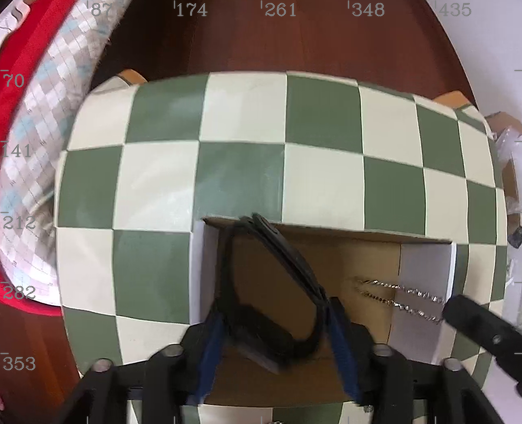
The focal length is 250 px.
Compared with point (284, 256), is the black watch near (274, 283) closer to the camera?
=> no
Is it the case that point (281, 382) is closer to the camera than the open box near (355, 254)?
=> yes
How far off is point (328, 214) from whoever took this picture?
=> roughly 21.1 cm
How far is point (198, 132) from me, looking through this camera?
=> roughly 21.0 cm
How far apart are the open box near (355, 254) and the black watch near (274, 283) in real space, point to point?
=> roughly 7.7 cm
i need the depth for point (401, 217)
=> roughly 21.6 cm
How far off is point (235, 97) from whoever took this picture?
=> roughly 21.5 cm
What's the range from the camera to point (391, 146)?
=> roughly 22.2 cm
